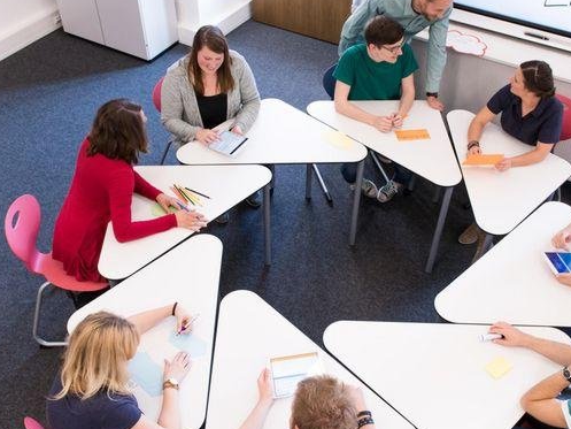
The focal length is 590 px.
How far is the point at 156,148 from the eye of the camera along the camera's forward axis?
168 inches

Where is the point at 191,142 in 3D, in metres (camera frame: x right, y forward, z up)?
(-0.48, 3.11, 0.37)

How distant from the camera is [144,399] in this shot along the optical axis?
80.3 inches

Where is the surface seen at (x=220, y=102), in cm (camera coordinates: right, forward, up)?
(-35, 323, 60)

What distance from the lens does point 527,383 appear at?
207 centimetres

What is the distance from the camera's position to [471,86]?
395 centimetres

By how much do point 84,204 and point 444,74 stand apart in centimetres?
256

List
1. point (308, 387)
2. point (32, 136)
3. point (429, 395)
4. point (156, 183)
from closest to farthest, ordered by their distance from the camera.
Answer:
1. point (308, 387)
2. point (429, 395)
3. point (156, 183)
4. point (32, 136)

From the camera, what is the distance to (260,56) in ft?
17.3

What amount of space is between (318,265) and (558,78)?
190 centimetres

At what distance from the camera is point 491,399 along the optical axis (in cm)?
202

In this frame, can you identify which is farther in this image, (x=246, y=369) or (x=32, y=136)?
(x=32, y=136)

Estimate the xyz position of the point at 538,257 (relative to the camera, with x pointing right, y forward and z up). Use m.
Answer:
(1.14, 2.55, -0.19)

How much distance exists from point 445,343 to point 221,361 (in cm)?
85

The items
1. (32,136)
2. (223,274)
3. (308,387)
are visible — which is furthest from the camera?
(32,136)

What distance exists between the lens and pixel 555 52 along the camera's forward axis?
12.4 feet

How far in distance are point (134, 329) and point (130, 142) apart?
94cm

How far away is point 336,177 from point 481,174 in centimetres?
131

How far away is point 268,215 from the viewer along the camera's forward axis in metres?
3.27

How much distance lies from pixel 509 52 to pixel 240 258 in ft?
7.21

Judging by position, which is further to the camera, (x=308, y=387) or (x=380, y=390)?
(x=380, y=390)

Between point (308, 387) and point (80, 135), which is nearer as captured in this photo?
point (308, 387)

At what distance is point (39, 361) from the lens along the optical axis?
9.92ft
